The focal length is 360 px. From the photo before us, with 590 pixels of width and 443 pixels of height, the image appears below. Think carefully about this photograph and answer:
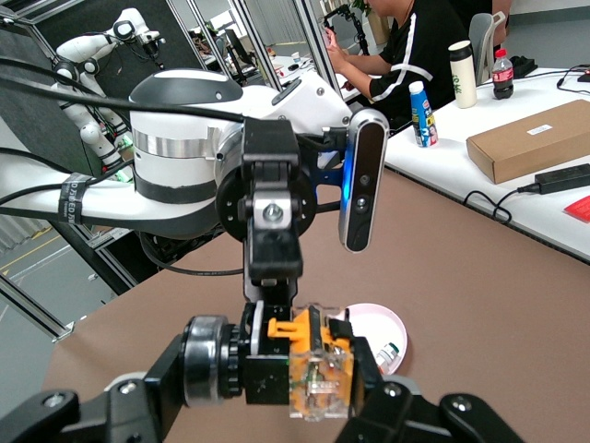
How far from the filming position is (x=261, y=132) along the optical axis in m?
0.204

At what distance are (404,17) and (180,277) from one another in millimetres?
1413

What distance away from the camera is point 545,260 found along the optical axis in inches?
26.67

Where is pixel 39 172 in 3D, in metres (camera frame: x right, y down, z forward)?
(-0.247, -0.049, 0.338)

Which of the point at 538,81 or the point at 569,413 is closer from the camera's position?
the point at 569,413

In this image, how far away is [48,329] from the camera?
1159mm

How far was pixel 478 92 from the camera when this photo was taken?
4.355ft

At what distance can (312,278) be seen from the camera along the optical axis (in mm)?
897

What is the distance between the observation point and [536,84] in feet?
3.955

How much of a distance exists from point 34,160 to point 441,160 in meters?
1.017

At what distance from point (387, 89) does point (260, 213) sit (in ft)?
5.092

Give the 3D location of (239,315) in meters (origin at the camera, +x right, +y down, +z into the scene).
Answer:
(-0.146, 0.231, 0.894)

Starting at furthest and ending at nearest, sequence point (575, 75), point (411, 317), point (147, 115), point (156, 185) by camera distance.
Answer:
point (575, 75), point (411, 317), point (156, 185), point (147, 115)

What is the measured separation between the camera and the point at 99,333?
1071mm

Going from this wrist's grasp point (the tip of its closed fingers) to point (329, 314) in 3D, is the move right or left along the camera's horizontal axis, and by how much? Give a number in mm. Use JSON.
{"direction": "right", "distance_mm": 26}

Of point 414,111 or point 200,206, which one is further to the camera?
point 414,111

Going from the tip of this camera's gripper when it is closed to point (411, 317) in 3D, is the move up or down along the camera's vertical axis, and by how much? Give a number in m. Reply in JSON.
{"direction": "down", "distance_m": 0.124}

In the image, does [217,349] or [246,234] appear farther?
[246,234]

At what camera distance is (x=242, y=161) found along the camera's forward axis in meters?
0.179

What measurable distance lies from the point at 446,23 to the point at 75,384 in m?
1.825

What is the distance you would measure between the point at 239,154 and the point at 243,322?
0.403 ft

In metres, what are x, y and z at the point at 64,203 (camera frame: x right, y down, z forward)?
(-0.219, -0.018, 0.332)

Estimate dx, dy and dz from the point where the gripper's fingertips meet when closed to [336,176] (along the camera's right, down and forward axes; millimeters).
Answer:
(39, -94, 98)

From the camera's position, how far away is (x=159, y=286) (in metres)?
1.148

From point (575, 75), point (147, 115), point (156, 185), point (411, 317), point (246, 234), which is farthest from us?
point (575, 75)

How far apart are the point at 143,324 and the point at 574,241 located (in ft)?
3.505

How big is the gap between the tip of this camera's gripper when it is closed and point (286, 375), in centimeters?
3.5
